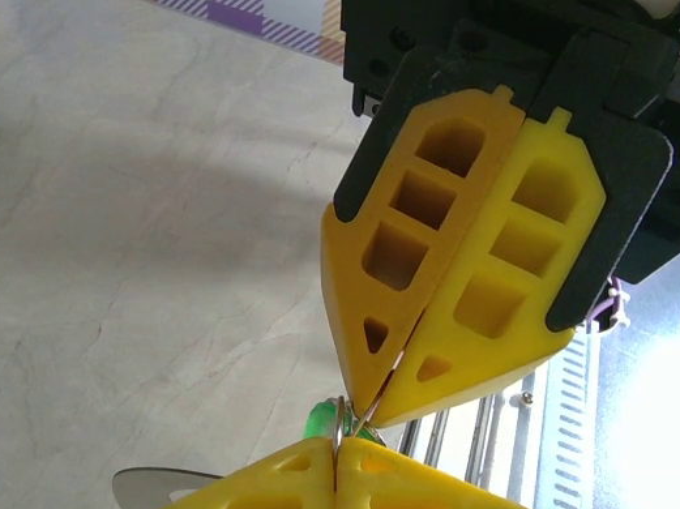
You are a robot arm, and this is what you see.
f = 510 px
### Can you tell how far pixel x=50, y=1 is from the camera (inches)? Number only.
25.8

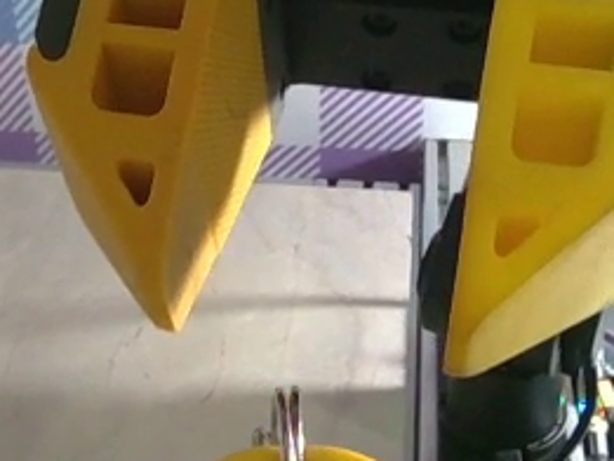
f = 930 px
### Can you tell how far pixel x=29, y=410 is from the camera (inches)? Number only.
21.6

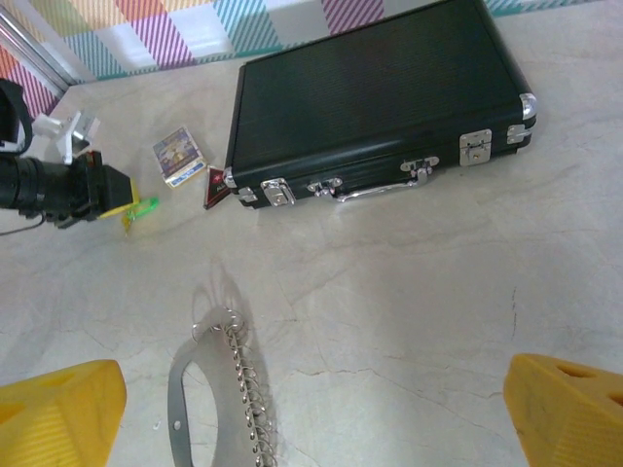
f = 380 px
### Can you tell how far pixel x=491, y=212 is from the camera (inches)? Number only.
13.9

